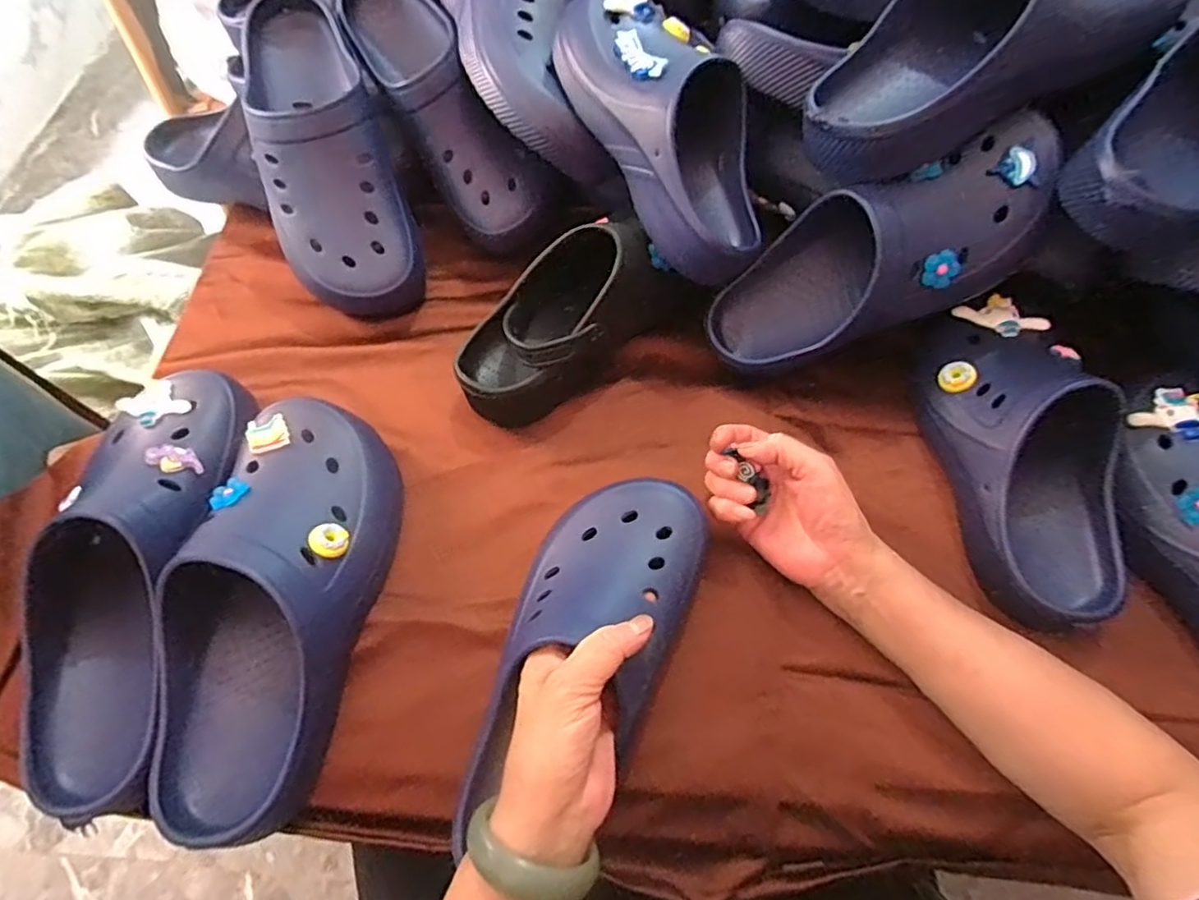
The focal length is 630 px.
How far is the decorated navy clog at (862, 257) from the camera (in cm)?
46.2
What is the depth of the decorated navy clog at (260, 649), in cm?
41.3
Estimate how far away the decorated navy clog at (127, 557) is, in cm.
42.2
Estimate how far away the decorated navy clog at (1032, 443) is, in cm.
43.9
